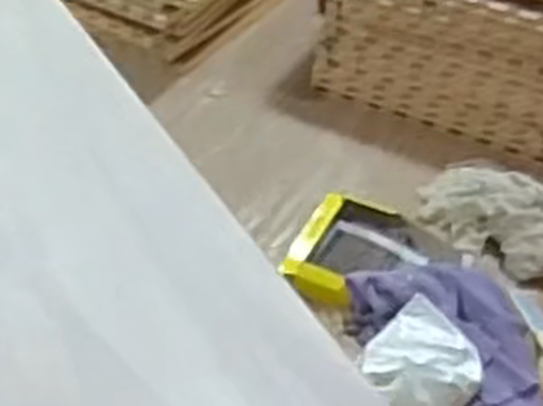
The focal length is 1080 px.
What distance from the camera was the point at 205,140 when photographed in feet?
3.457

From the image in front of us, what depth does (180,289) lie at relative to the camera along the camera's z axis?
0.404 metres

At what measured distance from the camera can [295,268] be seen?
2.946ft

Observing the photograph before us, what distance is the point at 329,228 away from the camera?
3.151ft

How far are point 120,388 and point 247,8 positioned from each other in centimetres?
96.2

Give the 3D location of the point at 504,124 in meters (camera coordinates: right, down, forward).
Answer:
(0.231, -0.078, 1.081)

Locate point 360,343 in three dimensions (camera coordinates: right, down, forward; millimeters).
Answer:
(69, 109, 866)

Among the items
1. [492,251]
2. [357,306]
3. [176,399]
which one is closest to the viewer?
[176,399]

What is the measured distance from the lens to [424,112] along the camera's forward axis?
1112mm

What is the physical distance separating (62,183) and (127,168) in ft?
0.096

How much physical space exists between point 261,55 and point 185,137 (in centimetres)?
18.9

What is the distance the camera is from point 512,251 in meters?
0.948

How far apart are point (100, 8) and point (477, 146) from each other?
0.416 metres

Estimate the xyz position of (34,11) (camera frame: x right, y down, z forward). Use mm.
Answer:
(-122, -99, 544)

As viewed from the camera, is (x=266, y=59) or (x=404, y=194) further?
(x=266, y=59)

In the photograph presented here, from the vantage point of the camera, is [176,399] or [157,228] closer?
[176,399]

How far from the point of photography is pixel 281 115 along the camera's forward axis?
111.1cm

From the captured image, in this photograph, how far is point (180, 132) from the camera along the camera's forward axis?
1.060m

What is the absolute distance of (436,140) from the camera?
112.0cm

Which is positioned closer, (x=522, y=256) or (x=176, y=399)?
(x=176, y=399)

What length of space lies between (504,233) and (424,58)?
0.214 metres

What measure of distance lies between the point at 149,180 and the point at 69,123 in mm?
53

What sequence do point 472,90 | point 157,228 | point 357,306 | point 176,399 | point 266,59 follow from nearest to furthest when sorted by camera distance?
point 176,399 → point 157,228 → point 357,306 → point 472,90 → point 266,59
